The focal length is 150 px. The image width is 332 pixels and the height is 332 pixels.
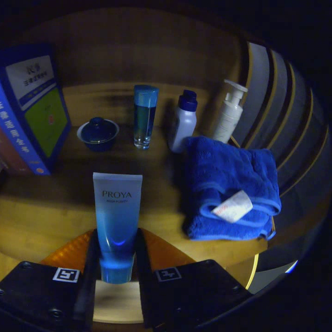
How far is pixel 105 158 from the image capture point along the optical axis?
0.247 metres

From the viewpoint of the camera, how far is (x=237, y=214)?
0.481 ft

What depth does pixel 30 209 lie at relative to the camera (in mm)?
149

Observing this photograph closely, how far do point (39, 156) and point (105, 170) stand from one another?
10.9 centimetres

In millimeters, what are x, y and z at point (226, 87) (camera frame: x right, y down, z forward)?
(156, -197, 277)

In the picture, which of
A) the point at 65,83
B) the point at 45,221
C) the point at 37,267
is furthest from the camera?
the point at 65,83

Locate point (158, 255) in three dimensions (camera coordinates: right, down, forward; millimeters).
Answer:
(0, 70, 88)

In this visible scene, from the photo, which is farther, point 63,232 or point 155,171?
point 155,171

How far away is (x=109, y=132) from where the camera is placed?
23.1 cm

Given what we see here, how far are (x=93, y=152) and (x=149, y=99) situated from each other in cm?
14.6

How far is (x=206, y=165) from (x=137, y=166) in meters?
0.119

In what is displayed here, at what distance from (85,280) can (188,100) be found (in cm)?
26.9

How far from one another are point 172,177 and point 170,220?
0.083 metres

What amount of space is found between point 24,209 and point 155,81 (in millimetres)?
352

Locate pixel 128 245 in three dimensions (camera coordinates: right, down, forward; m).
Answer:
(-0.027, 0.077, 0.108)

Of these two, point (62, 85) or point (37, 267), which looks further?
point (62, 85)

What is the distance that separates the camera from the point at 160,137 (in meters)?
0.315

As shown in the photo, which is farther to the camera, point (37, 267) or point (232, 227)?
point (232, 227)

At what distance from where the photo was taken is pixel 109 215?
4.08 inches

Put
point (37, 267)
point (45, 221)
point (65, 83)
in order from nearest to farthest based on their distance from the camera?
point (37, 267) → point (45, 221) → point (65, 83)

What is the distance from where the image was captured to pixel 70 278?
43 millimetres

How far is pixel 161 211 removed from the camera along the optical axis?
0.207 m

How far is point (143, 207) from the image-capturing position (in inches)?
8.08
